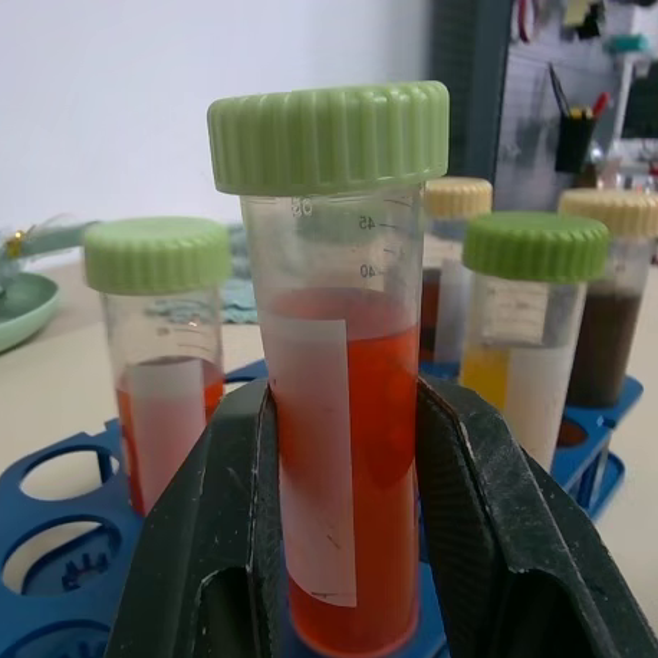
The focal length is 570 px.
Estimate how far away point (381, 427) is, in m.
0.088
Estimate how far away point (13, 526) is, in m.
0.146
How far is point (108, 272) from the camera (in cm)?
12.7
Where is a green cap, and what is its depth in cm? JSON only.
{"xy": [351, 137], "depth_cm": 7.0}
